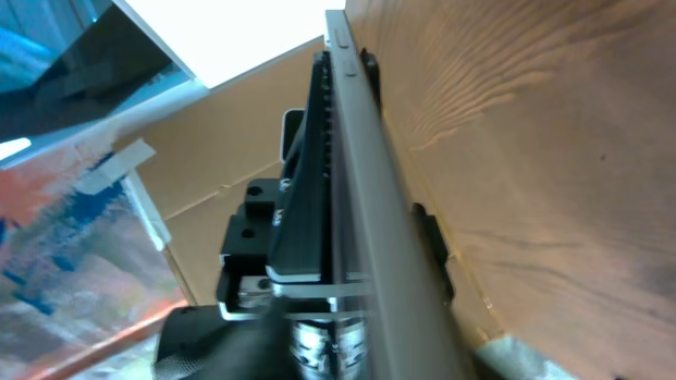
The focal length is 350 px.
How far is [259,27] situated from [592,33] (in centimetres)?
60.9

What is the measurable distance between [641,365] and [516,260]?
199 millimetres

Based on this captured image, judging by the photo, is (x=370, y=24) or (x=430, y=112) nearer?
(x=430, y=112)

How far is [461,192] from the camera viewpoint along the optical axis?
65.4cm

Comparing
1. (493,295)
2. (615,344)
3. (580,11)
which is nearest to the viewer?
(580,11)

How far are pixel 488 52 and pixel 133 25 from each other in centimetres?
58.0

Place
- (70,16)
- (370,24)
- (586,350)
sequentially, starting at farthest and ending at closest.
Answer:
(370,24) → (70,16) → (586,350)

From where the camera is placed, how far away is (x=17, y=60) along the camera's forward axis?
57.2 centimetres

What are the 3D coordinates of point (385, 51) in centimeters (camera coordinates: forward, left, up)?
(67.9, -9.3, 26.7)

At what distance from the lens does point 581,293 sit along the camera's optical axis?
1.456 feet

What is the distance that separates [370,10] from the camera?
65.2 cm

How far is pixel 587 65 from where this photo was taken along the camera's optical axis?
0.282 meters

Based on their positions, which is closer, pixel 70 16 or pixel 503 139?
pixel 503 139

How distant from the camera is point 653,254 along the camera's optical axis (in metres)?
0.311

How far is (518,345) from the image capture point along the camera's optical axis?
840mm

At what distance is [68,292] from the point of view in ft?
2.555

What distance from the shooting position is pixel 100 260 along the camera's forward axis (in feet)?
2.583

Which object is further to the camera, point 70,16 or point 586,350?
point 70,16

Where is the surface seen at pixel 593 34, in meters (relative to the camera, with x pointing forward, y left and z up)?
(0.265, -0.193, 0.117)

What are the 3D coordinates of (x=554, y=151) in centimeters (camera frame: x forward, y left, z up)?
(36.6, -22.5, 4.0)

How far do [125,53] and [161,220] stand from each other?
14.12 inches

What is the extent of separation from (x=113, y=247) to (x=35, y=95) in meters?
0.346

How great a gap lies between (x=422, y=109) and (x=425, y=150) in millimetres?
117
